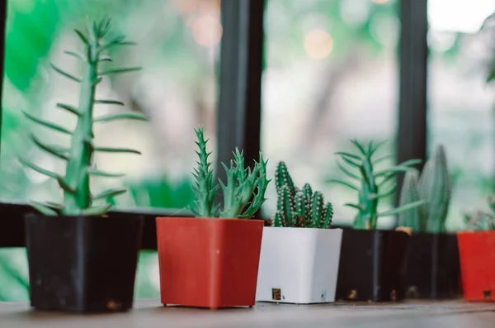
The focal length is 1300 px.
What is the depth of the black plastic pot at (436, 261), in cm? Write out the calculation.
Opposite edges: (432, 233), (432, 298)
True span ≈ 5.5 cm
Apparent span = 298 - 233 = 65 px
Depth = focal length * true span / apparent span = 1300 * 5.5 / 65 = 110.0 cm
